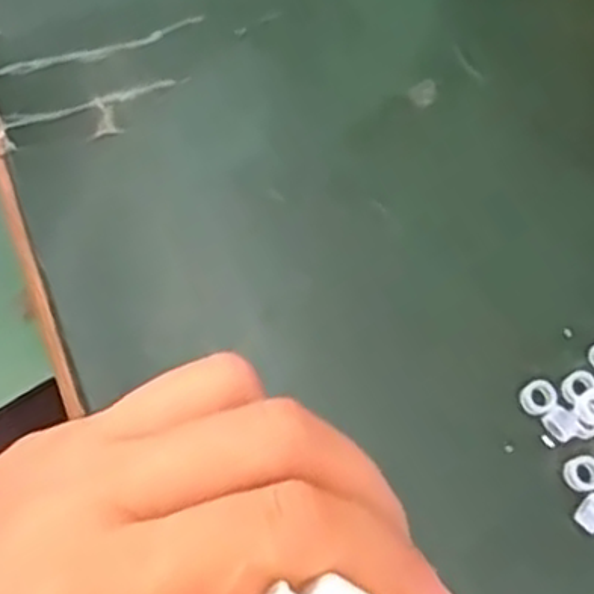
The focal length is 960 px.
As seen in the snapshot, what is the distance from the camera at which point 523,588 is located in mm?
256

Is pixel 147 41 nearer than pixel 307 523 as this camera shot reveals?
No

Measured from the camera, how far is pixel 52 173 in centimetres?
27.4

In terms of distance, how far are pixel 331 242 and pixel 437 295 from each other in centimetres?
3.4

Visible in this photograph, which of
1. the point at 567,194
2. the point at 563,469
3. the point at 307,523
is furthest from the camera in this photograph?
the point at 567,194

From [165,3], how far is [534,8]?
0.123 m

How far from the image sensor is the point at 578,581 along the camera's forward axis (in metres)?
0.257

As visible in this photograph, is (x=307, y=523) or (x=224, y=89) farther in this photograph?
(x=224, y=89)

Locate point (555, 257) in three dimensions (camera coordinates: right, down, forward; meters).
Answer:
(0.075, -0.012, 0.283)

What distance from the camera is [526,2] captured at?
0.314 m

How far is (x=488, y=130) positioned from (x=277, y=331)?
92mm

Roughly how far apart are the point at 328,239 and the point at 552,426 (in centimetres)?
8.0

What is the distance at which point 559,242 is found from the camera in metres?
0.285

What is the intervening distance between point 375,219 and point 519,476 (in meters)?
0.081

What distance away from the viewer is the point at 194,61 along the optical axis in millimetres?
295

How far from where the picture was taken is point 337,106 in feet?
0.966

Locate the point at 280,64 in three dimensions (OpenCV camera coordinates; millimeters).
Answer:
(-5, -74, 298)

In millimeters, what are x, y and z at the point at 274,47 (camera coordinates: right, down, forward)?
(-7, -80, 300)

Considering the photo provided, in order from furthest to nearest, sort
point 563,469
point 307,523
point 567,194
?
point 567,194, point 563,469, point 307,523

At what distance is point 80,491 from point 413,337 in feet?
0.396

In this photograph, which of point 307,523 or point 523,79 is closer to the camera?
point 307,523

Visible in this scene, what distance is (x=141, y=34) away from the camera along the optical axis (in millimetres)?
294

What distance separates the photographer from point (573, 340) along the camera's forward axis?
0.904 feet
